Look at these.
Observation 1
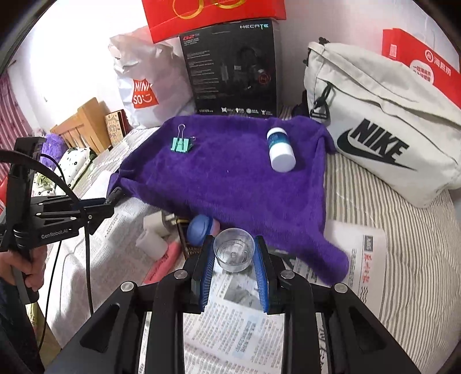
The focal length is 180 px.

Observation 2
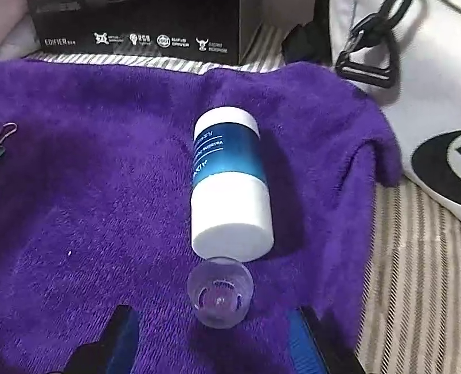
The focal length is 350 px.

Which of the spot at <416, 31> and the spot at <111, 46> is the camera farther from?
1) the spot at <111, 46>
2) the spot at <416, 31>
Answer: 1
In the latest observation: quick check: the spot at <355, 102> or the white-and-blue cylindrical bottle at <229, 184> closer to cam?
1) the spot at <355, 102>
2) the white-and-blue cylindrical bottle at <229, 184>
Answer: 2
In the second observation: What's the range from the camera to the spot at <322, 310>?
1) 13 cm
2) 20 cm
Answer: 1
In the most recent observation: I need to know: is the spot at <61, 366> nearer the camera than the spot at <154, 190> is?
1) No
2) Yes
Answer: 2
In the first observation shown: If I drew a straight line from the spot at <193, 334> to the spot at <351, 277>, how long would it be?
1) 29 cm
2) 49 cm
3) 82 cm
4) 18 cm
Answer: 4
